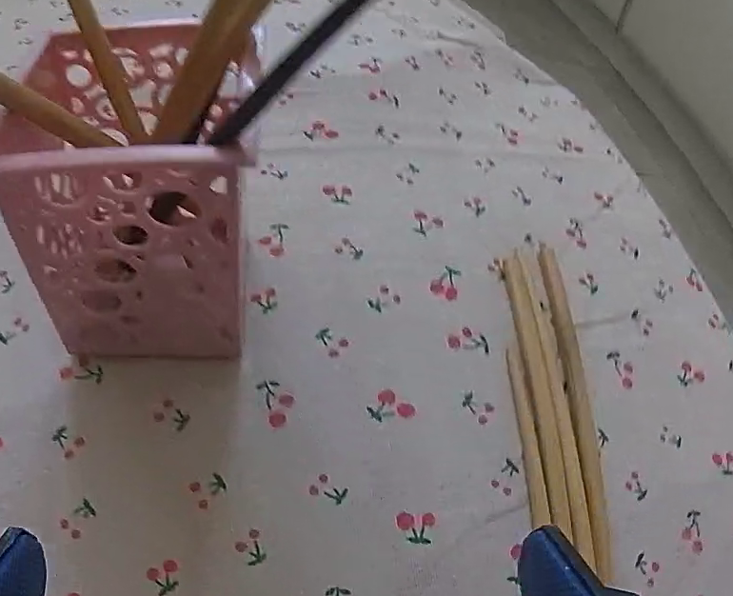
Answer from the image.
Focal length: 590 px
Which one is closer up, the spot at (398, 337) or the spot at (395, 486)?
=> The spot at (395, 486)
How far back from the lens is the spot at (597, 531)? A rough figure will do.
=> 8 inches
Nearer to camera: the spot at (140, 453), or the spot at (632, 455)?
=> The spot at (140, 453)
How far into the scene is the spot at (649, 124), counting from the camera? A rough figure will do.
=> 35 inches
